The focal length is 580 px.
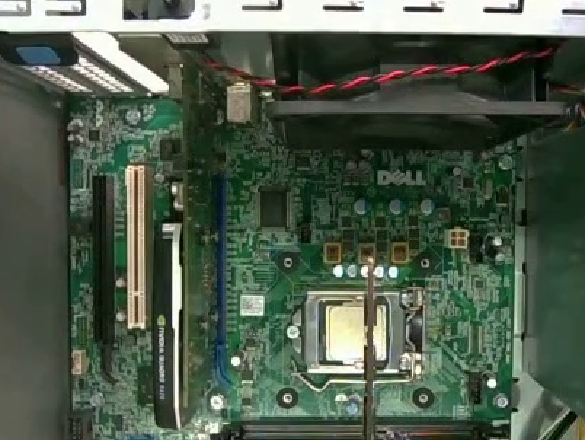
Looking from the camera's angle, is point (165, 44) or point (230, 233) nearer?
point (165, 44)

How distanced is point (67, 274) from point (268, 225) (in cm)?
11.4

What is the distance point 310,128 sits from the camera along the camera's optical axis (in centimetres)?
22.9

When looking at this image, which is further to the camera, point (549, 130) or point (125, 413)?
point (125, 413)

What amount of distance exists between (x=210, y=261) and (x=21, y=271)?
8.8 cm

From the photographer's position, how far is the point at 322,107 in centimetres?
17.2

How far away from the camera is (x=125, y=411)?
0.321 meters

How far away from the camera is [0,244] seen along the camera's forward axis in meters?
0.263

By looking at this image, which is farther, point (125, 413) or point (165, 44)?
point (125, 413)

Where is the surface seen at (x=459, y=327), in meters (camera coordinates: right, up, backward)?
(0.092, -0.059, -0.311)

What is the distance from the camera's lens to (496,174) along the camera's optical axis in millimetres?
310

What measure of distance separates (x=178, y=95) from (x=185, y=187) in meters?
0.039

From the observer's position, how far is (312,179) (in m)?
0.316

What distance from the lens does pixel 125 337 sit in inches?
12.52

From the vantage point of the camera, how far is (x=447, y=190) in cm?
31.1

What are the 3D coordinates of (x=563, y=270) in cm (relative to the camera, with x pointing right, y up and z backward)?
(12.9, -2.4, -26.4)

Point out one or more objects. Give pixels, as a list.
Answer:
- fan [409, 118]
- silver socket [352, 330]

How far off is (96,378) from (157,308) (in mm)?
100
